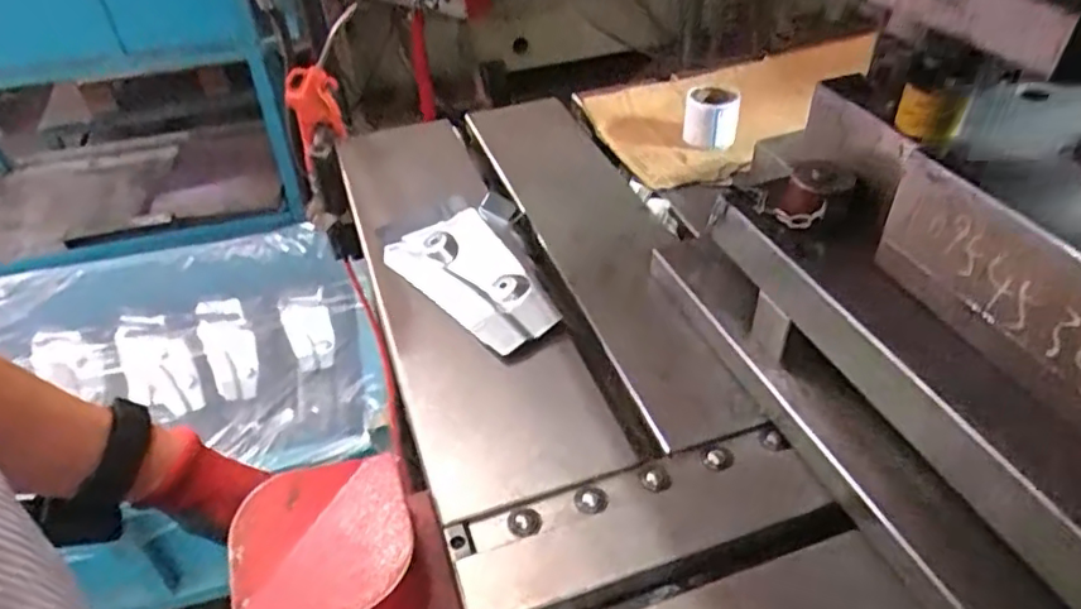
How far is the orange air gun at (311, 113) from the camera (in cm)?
94.0
